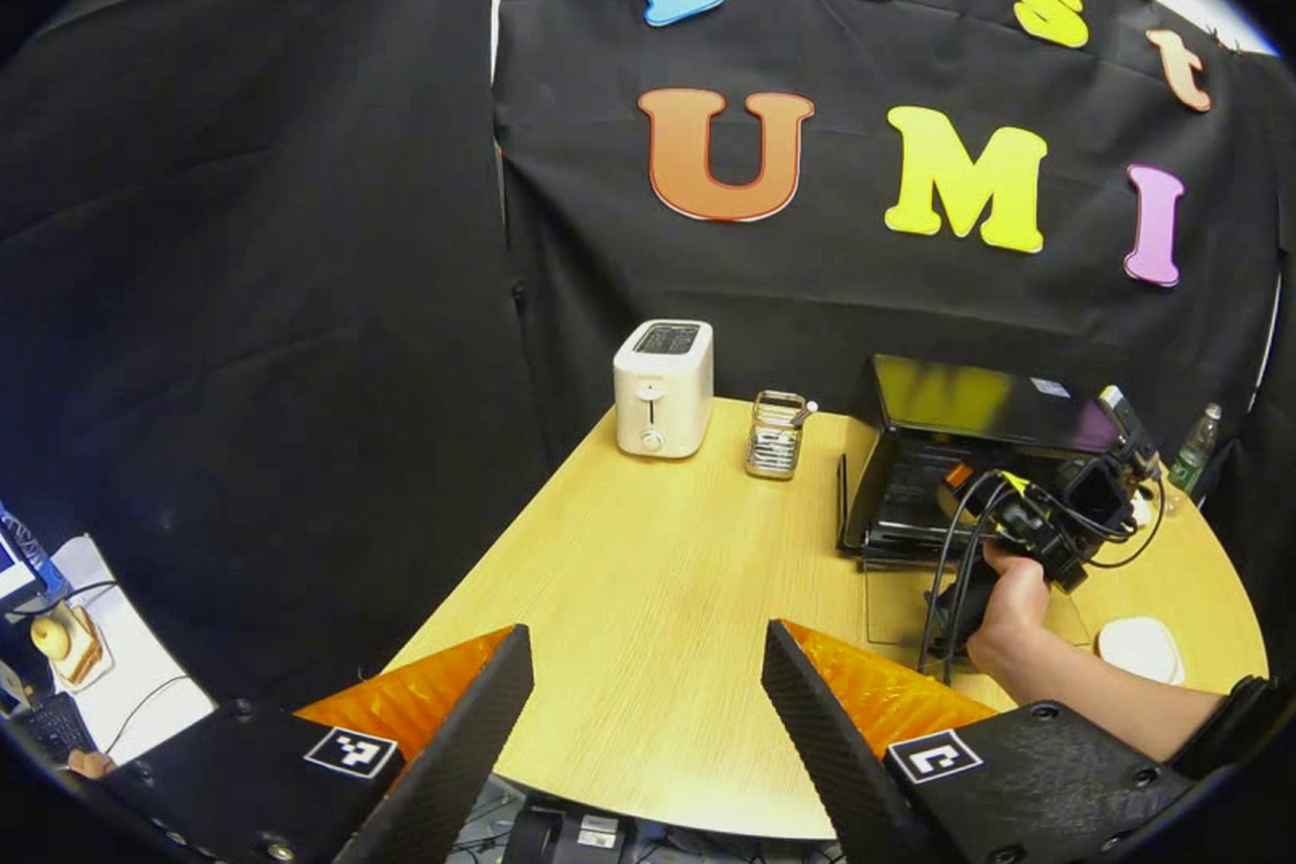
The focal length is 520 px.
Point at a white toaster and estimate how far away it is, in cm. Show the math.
Pixel: (663, 353)
Edge pixels: (614, 388), (711, 388)
Apparent span = 711 − 614 = 97 px
Physical span ≈ 13.0 cm
Distance from the camera = focal length × physical span ÷ apparent span = 520 × 13.0 ÷ 97 = 69.7 cm
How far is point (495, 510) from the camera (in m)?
1.029
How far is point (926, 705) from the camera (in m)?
0.088
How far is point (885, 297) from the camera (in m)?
0.869
